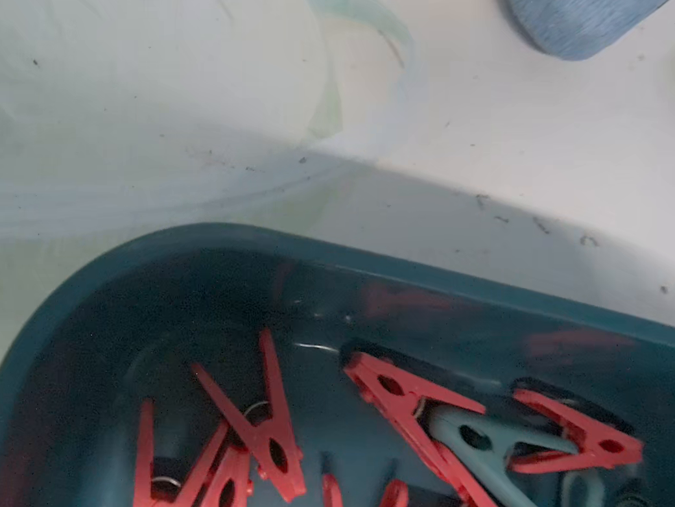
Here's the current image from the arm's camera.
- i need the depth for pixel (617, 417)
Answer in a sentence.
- Relative to the camera, pixel (617, 417) sits at a depth of 18.5 centimetres.
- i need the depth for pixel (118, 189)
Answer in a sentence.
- Relative to the camera, pixel (118, 189) sits at a depth of 15.7 centimetres.
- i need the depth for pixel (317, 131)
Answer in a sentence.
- Relative to the camera, pixel (317, 131) sits at a depth of 18.5 centimetres.
